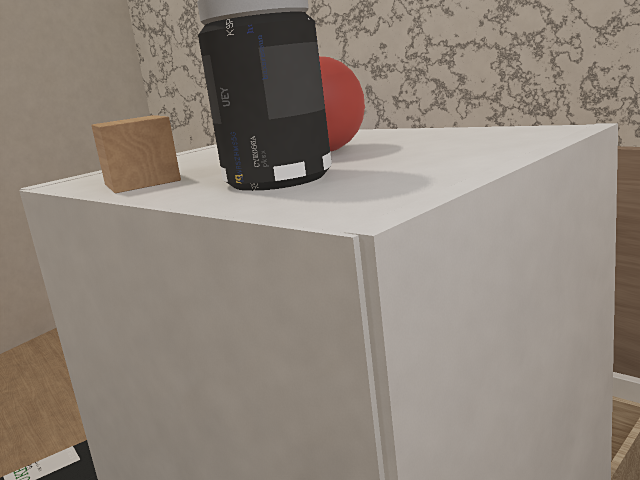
How do the block at x=136, y=153 and the jar at x=264, y=92 compare, which is closer to the camera?
The jar
Distance, the point at x=574, y=193 to the jar at x=264, y=92?
209 millimeters
So is the point at x=633, y=402 further from the camera than 1000 millimeters, would you say? (yes/no)
No
Less than 1100 millimeters between the lens and the point at x=618, y=431? (yes/no)
Yes
